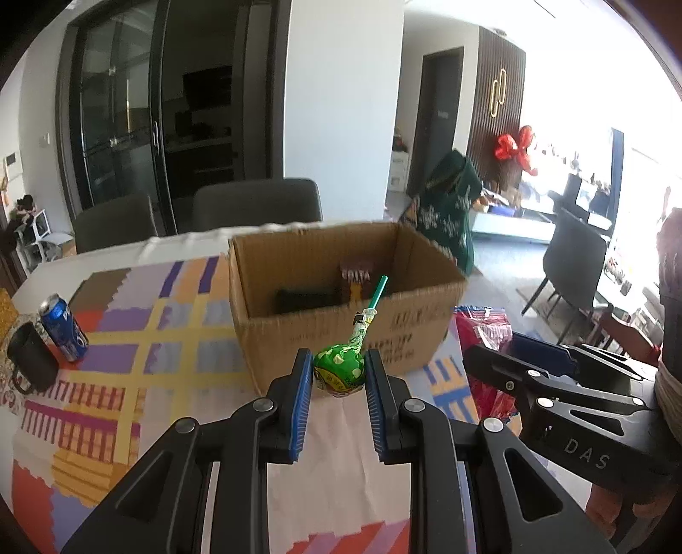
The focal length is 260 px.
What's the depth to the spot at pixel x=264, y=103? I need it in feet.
3.7
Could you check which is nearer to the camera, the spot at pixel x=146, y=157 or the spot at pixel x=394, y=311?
spot at pixel x=394, y=311
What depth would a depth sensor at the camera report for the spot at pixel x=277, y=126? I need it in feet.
3.6
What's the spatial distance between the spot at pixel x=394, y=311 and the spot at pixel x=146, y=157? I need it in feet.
10.9
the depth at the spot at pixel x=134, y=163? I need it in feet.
6.8
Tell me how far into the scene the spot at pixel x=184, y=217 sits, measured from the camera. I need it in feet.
7.9
